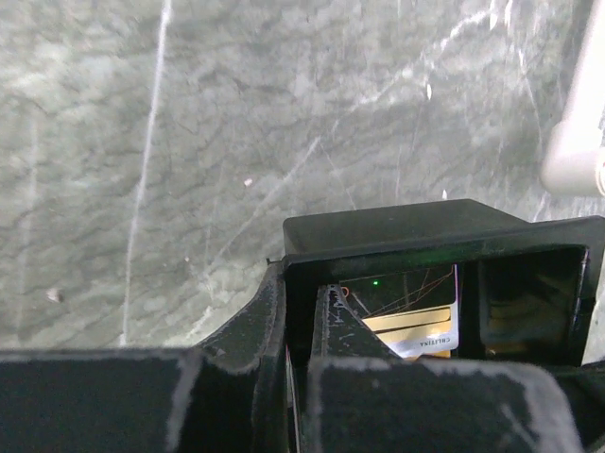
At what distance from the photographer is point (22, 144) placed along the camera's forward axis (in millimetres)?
167

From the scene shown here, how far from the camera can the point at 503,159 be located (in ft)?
0.938

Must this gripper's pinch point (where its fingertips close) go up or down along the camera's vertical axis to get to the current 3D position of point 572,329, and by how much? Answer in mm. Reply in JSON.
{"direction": "down", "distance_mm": 23}

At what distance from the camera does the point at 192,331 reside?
0.206 metres

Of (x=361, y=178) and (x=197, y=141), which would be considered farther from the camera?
(x=361, y=178)

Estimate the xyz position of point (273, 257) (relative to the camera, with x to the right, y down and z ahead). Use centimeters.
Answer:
(-1.5, 1.6, 21.9)

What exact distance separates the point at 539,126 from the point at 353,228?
0.702ft

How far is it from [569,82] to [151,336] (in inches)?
13.59

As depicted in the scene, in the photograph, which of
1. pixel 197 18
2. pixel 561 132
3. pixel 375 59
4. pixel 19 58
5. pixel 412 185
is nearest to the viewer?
pixel 19 58

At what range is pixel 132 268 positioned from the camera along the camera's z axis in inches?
7.51

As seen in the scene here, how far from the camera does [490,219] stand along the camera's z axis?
0.528ft

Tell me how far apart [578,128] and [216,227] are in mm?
249

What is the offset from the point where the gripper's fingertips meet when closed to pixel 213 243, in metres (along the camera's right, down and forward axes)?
(-0.047, -0.010, 0.056)

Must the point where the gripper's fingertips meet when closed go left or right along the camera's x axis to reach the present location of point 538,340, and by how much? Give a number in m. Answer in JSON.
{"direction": "right", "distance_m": 0.099}

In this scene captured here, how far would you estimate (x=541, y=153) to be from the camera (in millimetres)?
303

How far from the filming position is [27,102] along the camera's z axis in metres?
0.166

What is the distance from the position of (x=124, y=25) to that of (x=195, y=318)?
0.446ft

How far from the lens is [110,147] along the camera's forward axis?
181mm

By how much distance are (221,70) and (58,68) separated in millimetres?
67

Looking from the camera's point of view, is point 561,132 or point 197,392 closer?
point 197,392

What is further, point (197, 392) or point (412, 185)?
point (412, 185)

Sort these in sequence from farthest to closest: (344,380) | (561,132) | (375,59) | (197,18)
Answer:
(561,132)
(375,59)
(197,18)
(344,380)

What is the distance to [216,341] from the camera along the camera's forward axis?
0.084 m

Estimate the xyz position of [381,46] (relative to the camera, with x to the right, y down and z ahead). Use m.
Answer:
(0.045, -0.103, 0.231)

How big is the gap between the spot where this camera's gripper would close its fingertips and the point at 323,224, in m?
0.044

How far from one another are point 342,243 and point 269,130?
8.4 centimetres

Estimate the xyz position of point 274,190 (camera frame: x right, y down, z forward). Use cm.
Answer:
(-1.4, -1.9, 21.5)
